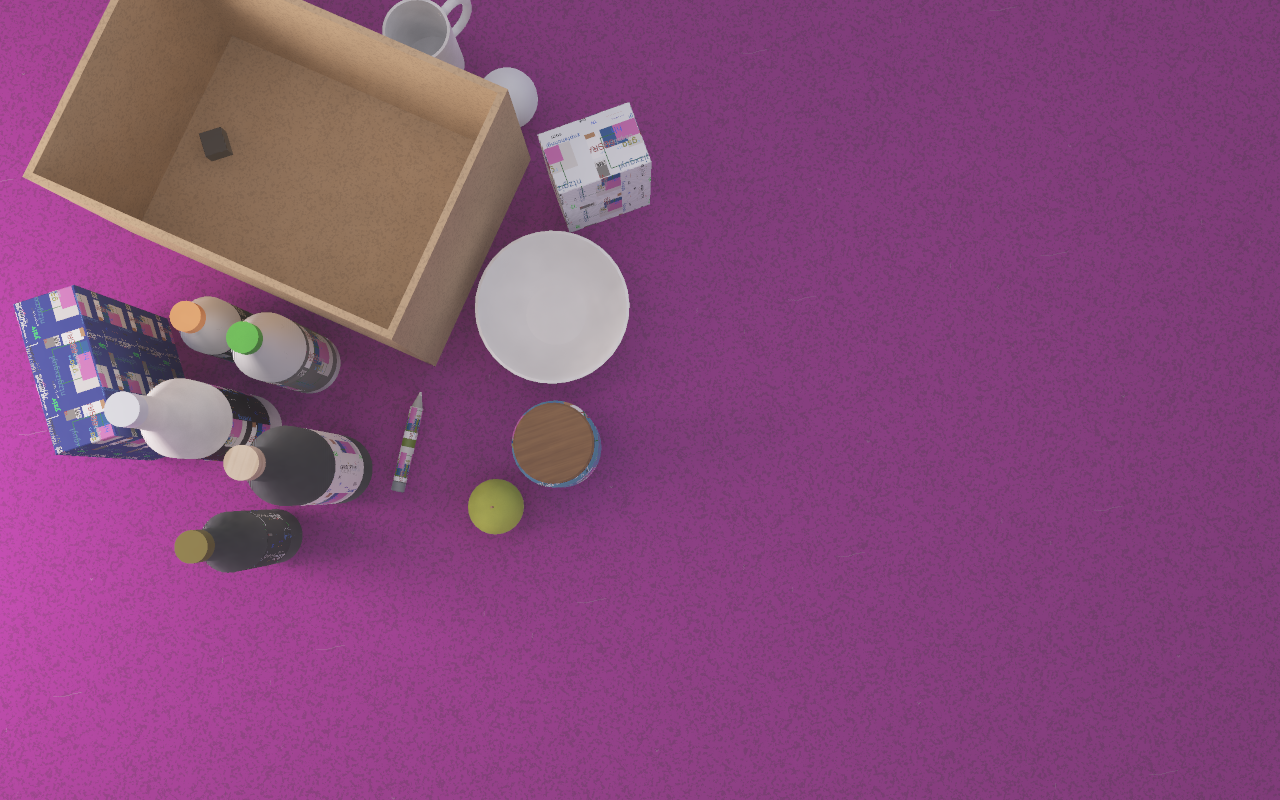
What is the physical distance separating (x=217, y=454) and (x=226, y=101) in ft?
1.417

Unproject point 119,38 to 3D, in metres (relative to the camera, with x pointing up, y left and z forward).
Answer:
(0.351, 0.505, 1.067)

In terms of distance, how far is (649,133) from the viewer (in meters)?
1.256

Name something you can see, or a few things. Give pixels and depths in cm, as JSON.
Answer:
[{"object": "marker", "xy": [408, 445], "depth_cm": 121.2}, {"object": "jar", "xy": [556, 444], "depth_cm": 110.8}]

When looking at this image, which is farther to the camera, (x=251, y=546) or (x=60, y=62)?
(x=60, y=62)

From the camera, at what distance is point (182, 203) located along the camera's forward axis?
1246 millimetres

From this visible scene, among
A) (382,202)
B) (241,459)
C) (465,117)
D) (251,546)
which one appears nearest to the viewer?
(241,459)

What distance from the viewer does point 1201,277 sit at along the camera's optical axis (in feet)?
4.078

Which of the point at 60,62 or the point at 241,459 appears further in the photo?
the point at 60,62

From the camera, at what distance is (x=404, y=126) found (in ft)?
4.112

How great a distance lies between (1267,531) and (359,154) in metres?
1.101

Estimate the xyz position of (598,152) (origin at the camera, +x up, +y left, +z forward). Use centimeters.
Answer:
(24.5, 4.1, 108.7)

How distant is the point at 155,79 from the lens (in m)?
1.154

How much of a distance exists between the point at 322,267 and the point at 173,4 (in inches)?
11.99

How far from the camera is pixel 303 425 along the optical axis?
1.228 metres

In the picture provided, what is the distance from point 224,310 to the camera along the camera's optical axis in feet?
3.624

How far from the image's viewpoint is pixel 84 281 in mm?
1241

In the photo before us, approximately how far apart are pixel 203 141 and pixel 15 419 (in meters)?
0.375
